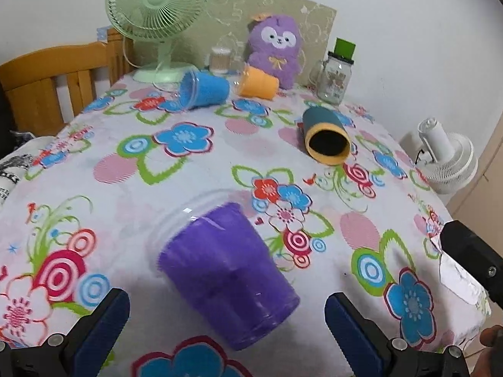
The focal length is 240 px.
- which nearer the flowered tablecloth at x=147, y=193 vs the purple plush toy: the flowered tablecloth
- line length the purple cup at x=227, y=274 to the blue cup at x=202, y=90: 0.331 metres
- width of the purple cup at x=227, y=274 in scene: 0.072 metres
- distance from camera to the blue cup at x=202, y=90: 0.339 metres
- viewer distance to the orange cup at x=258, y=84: 0.409 metres
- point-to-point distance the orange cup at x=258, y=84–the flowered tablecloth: 0.337 metres
